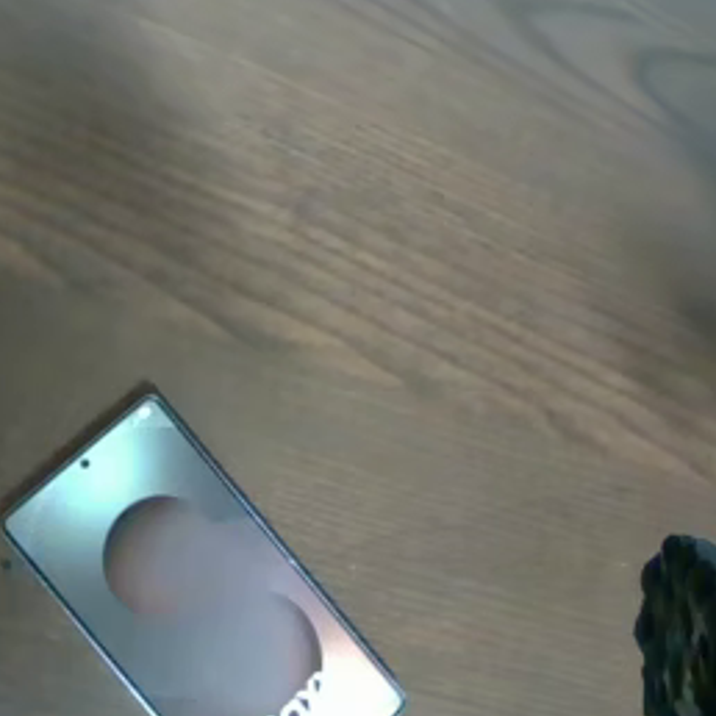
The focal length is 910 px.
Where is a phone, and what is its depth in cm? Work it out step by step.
Location: (206, 617)
Edge pixels: (122, 681), (285, 547)
Span in pixels = √((285 − 122)² + (681 − 547)²) = 211 px
Actual span ≈ 7.9 cm
Distance = focal length × actual span / span in pixels = 910 × 7.9 / 211 = 34.1 cm
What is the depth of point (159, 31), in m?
0.43
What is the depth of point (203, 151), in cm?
41.9
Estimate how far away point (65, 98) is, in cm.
40.0
